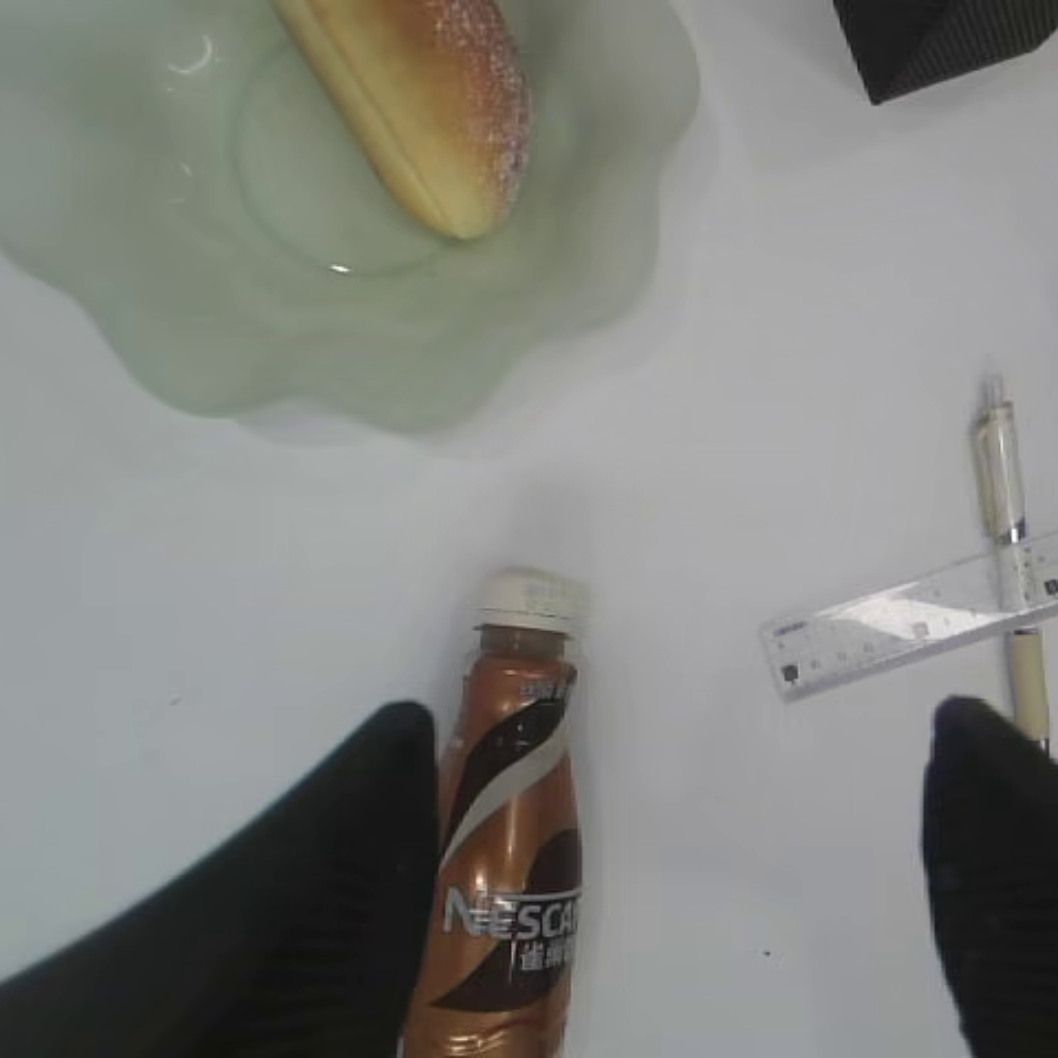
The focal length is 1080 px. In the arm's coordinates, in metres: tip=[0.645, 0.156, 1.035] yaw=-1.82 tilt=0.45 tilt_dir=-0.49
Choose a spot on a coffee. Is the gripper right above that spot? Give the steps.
Coffee: at (501, 882)
Going straight down, the gripper lands at: (588, 630)
Error right in the image ≈ -0.027 m
Error up in the image ≈ -0.071 m
Image right, in the arm's axes = (cos(yaw), sin(yaw)) = (cos(-1.82), sin(-1.82)) = (-0.247, -0.969)
Image up, in the arm's axes = (-sin(yaw), cos(yaw)) = (0.969, -0.247)
Move = error right · image right + error up · image up = -0.027 · (-0.247, -0.969) + (-0.071) · (0.969, -0.247) = (-0.062, 0.044) m
Target = tip + move = (0.645, 0.156) + (-0.062, 0.044) = (0.583, 0.200) m
Distance to move = √((-0.062)² + 0.044²) = 0.076 m
Lined up (within 0.02 m)? 0.076 ≥ 0.02, so no
